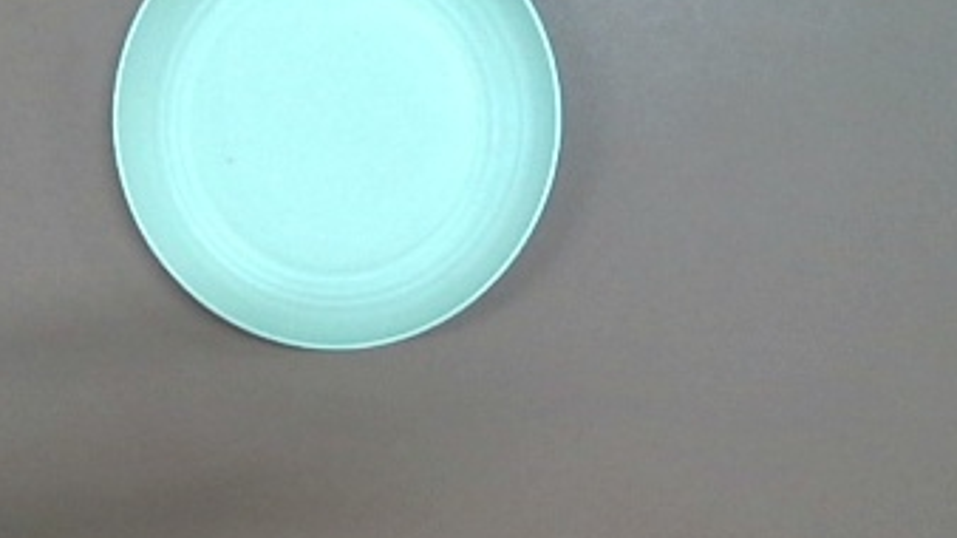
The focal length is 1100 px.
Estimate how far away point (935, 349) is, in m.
0.584
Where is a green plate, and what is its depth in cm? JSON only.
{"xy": [335, 120], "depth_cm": 56.4}
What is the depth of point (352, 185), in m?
0.571
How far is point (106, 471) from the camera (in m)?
0.619
